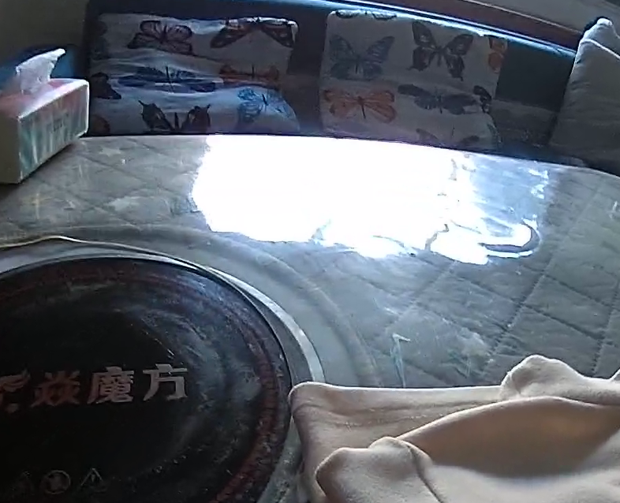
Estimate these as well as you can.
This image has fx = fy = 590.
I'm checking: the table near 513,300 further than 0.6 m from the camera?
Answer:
no
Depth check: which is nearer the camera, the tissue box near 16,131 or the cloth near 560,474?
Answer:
From the camera's viewpoint, the closer of the tissue box near 16,131 and the cloth near 560,474 is the cloth.
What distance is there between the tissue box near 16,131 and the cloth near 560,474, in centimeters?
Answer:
A straight line from the tissue box near 16,131 to the cloth near 560,474 would be 42.6 cm long.
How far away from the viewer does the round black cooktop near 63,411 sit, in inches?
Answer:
The estimated depth of the round black cooktop near 63,411 from the camera is 9.5 in.
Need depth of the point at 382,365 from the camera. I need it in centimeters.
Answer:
Looking through the camera, the point at 382,365 is about 28.6 cm away.
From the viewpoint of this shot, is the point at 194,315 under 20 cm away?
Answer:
no
